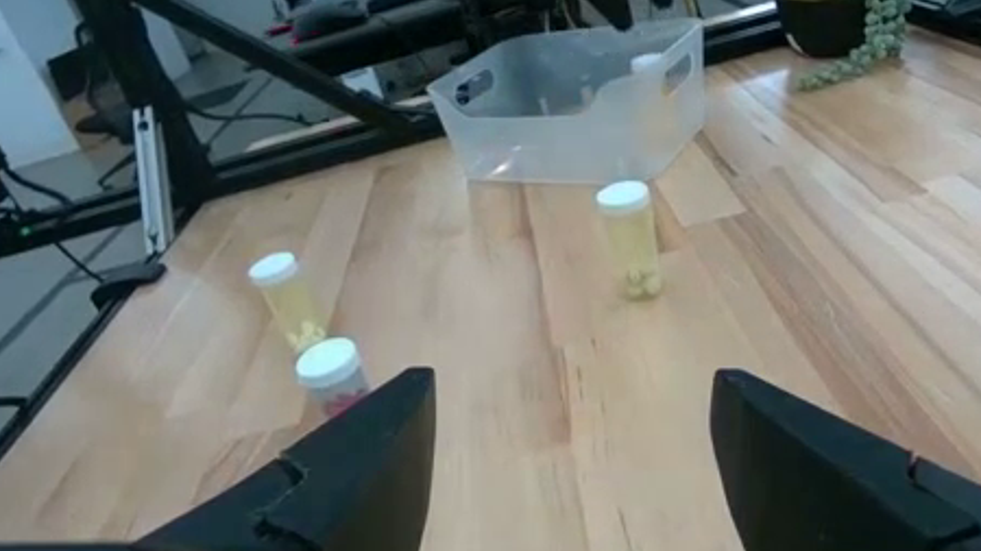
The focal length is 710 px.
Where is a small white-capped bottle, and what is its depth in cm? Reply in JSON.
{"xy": [624, 201], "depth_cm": 35.6}
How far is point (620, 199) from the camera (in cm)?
35.7
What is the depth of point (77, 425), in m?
0.424
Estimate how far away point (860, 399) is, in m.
0.285
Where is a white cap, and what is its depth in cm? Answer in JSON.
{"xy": [330, 360], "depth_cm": 29.7}
